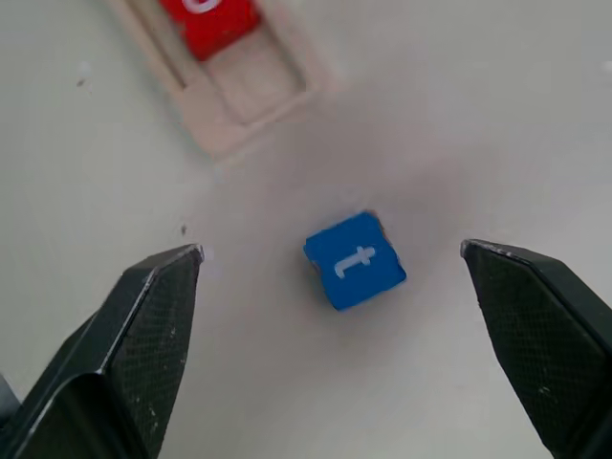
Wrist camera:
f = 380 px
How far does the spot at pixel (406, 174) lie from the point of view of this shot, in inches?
Somewhere near 5.9 in.

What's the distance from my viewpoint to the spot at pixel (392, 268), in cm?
Roughly 13.6 cm from the viewpoint.

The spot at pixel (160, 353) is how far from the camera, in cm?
Its depth is about 7.1 cm.

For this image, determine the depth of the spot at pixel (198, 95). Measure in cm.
The camera is 15.6 cm from the spot at pixel (198, 95).

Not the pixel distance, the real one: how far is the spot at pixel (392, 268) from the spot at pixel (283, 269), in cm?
Around 4.3 cm, point to point.

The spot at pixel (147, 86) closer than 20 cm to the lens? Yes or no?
Yes

